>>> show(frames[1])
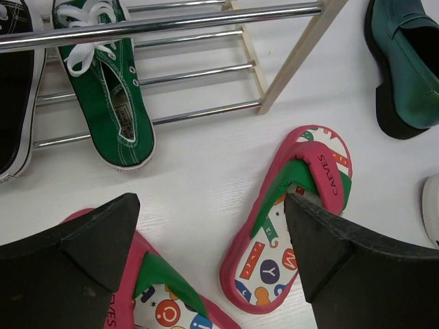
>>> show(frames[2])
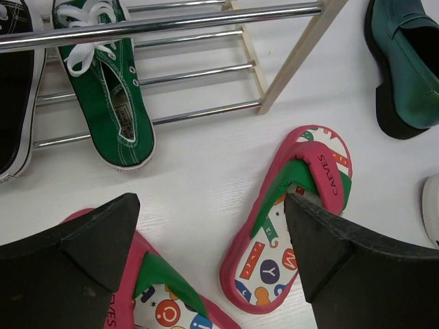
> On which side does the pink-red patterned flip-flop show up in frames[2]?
Right
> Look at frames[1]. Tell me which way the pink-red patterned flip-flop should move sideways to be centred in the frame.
Left
